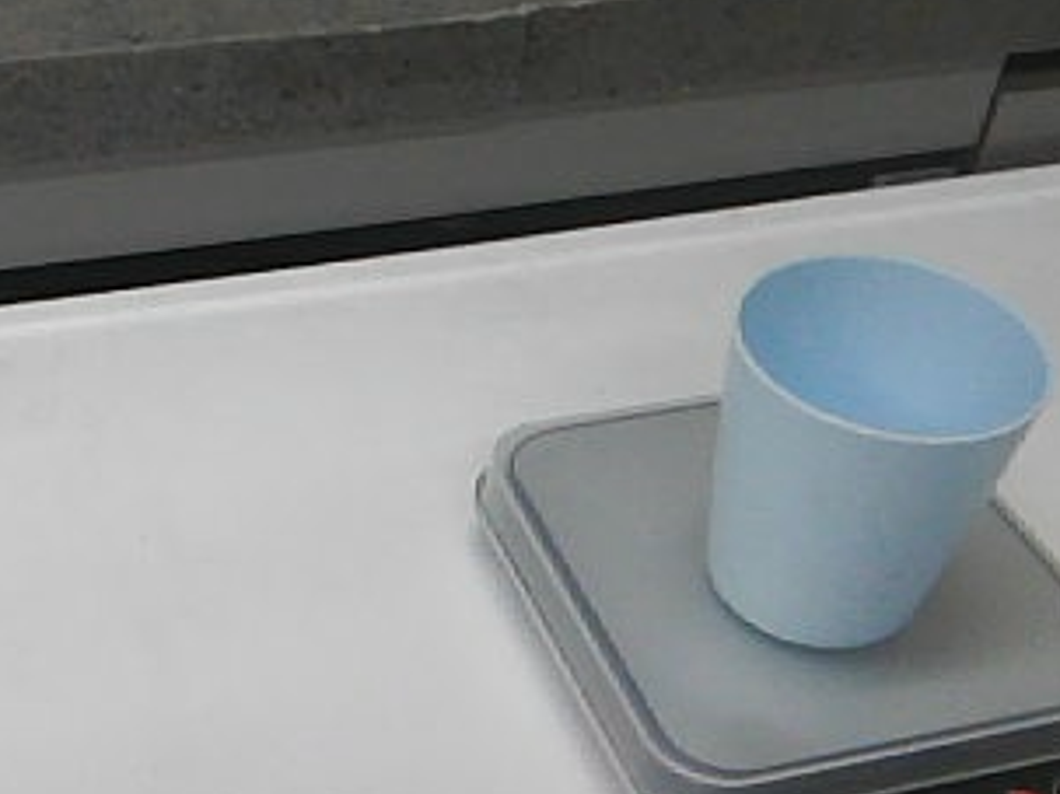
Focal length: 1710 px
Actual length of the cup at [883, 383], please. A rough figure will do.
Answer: 0.10m
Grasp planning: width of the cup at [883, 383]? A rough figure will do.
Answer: 0.07m
